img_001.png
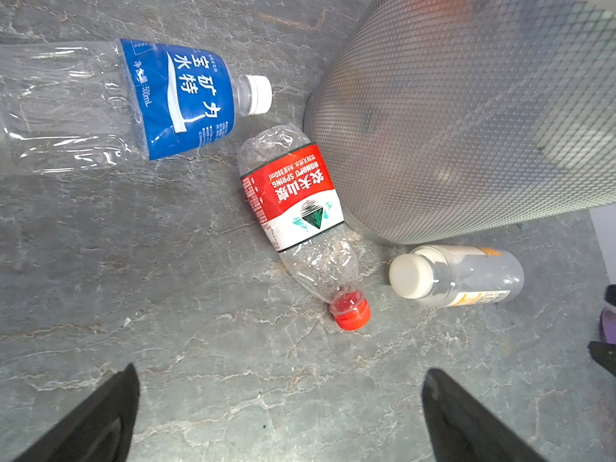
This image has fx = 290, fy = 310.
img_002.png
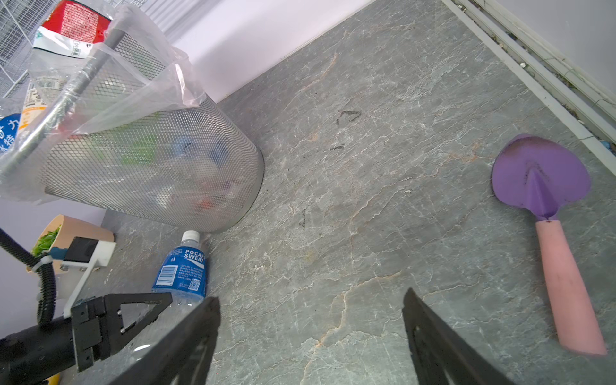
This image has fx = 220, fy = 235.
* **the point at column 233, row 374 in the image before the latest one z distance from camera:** 0.222m
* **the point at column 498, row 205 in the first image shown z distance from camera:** 0.219m
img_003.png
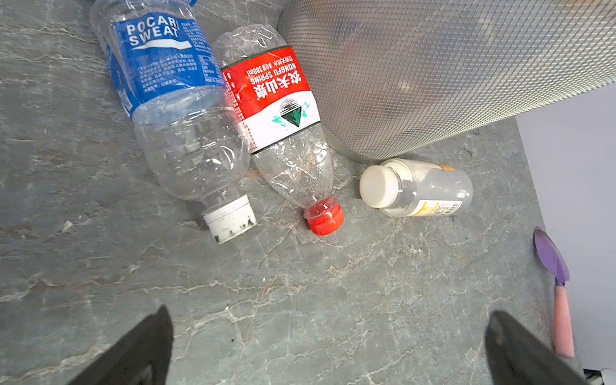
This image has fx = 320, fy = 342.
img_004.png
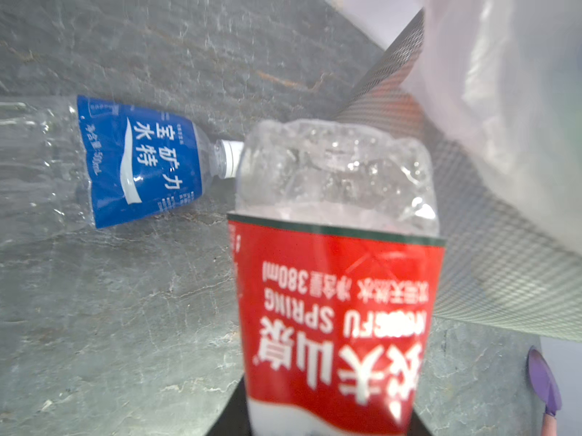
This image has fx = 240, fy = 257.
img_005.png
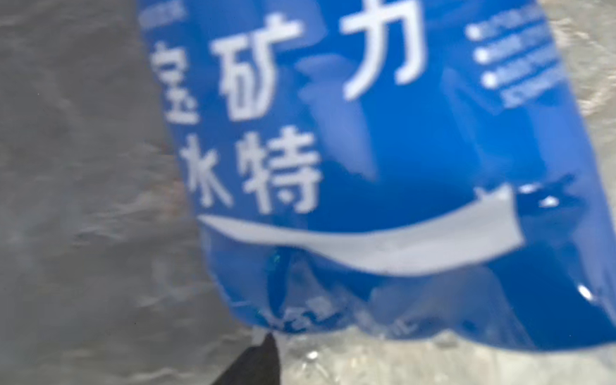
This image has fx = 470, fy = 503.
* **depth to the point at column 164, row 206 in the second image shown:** 0.327m
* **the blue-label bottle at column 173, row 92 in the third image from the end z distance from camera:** 0.194m
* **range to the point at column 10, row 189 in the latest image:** 0.125m
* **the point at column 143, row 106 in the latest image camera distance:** 0.121m
